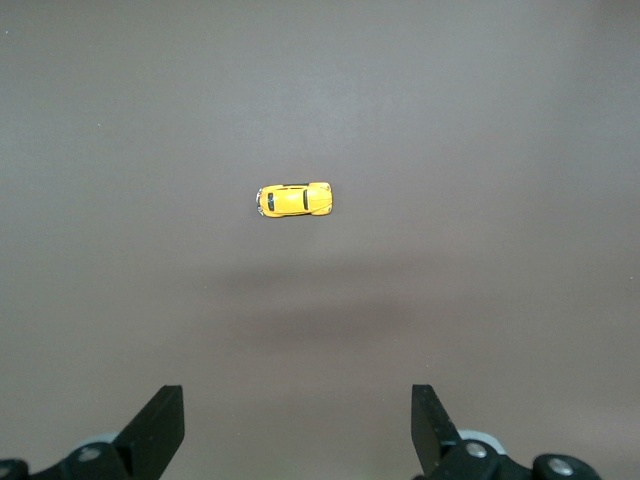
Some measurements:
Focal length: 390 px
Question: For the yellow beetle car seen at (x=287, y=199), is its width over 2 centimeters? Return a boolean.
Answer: True

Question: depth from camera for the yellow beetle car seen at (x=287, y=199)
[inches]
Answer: 21.8 inches.

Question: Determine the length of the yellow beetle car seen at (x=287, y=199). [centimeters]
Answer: 11.1 centimeters.

